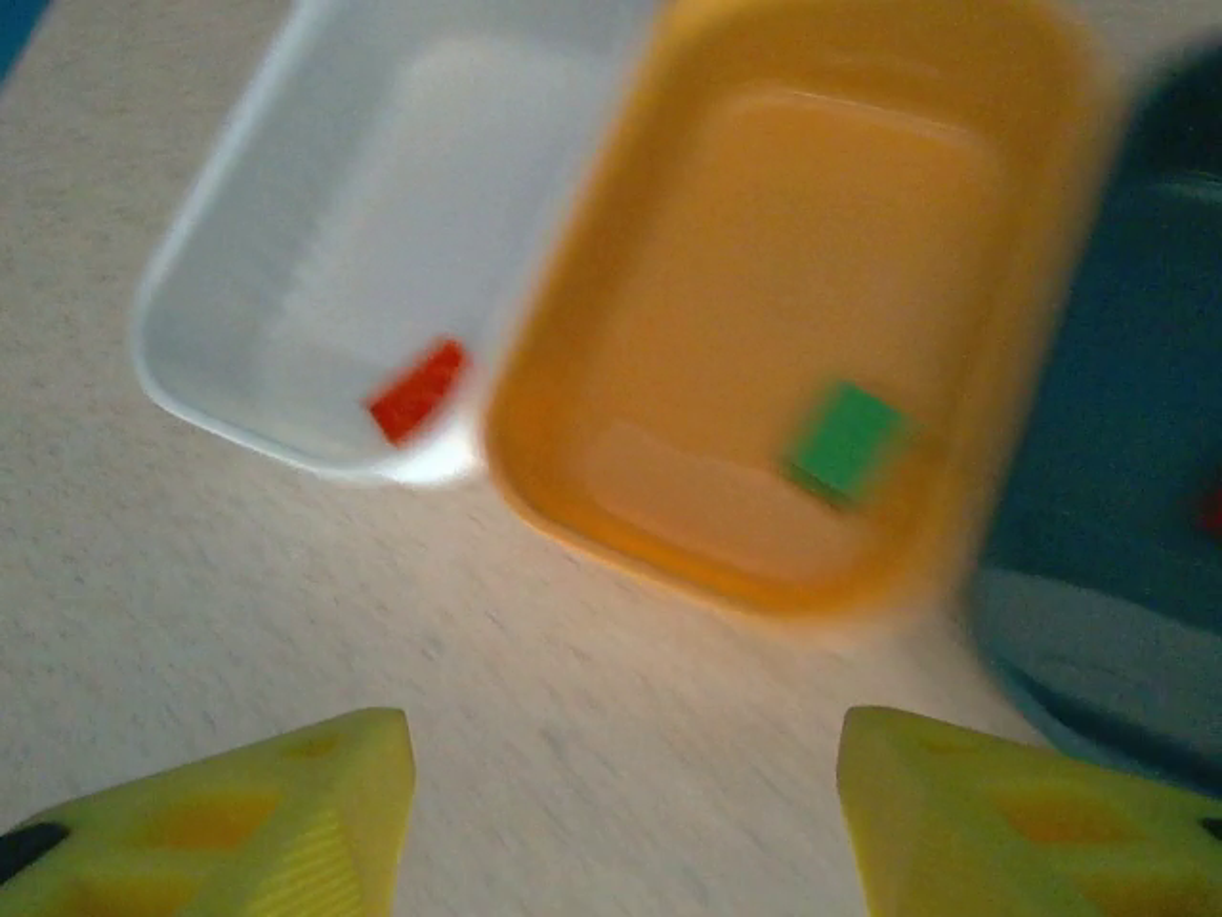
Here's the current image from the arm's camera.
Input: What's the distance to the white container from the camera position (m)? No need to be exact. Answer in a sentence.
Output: The white container is at a depth of 0.36m.
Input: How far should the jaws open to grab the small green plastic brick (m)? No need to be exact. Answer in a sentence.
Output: The small green plastic brick is approximately 0.03m in width.
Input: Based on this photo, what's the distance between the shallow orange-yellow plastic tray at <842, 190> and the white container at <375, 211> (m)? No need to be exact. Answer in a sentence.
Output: The distance separating the shallow orange-yellow plastic tray at <842, 190> and the white container at <375, 211> is roughly 0.22m.
